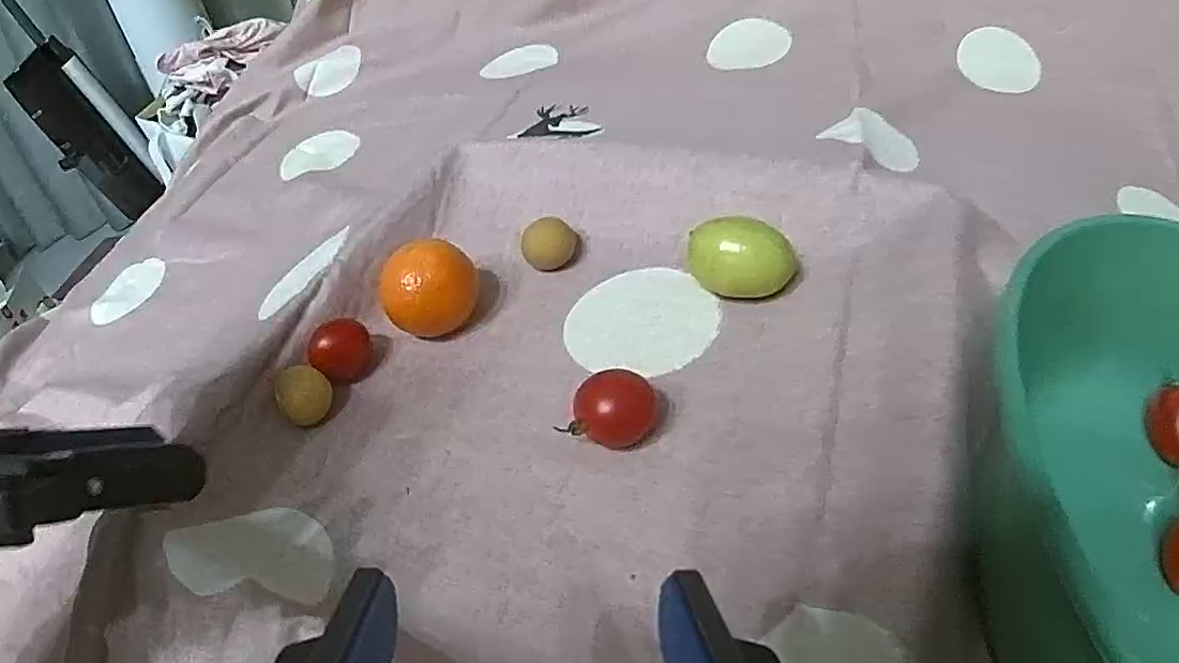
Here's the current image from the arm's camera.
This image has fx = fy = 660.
Measuring how far the lone cherry tomato located at 615,409 is from the tan fruit located at 304,396, with the tape's end hooked on the tan fruit located at 304,396, which way does the tape run across the photo: right or left? Right
When the orange located at 427,286 is spotted before the lone cherry tomato located at 615,409 during a straight side-to-side glance across the photo, toward which side, right or left, is the glance moving? Right
Seen from the camera, does reaching the green fruit located at 743,257 from its right put the hand between the orange located at 427,286 and the green fruit located at 743,257? No
If columns are counted from the image's right edge, is the tan fruit located at 304,396's column number minus the green fruit located at 743,257's negative or positive? Positive
